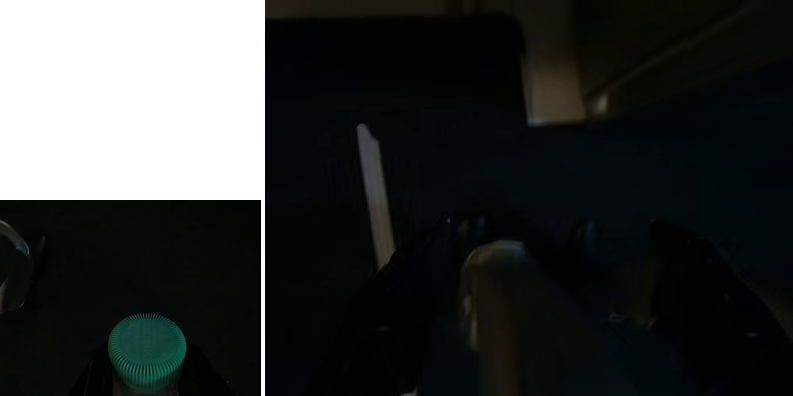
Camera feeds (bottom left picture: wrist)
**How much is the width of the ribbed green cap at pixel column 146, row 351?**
about 27 millimetres

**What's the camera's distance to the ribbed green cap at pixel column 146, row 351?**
about 82 millimetres

